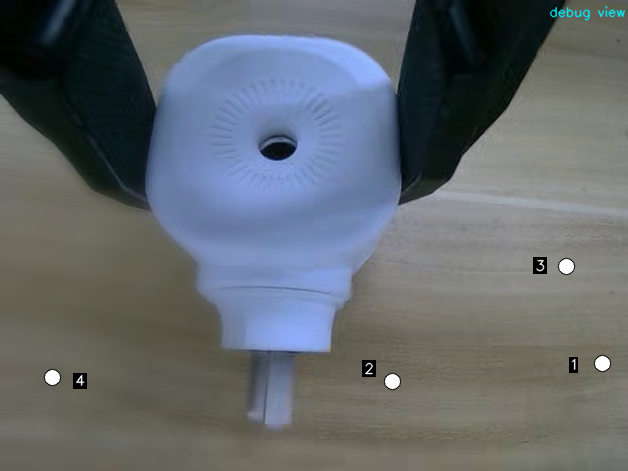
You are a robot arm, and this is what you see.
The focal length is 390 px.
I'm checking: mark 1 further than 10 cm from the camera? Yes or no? yes
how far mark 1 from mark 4 17.9 cm
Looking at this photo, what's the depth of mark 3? 13.9 cm
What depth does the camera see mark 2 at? 12.2 cm
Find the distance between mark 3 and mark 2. 7.8 cm
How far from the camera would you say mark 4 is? 11.4 cm
